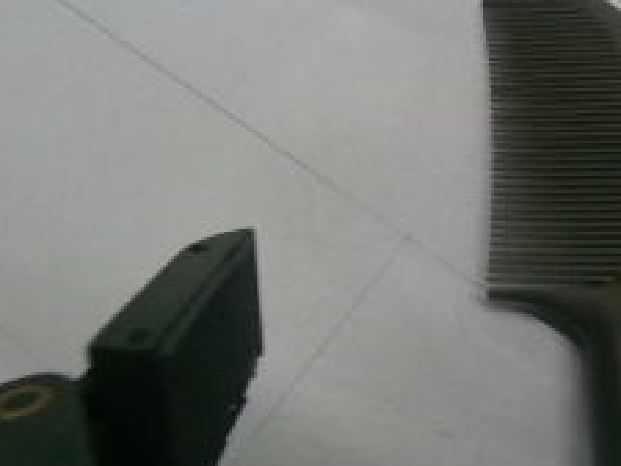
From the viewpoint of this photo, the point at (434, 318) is seven inches away.
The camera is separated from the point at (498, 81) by seven inches.
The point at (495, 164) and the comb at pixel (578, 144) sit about one inch from each other.
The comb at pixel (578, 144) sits seven inches from the camera.
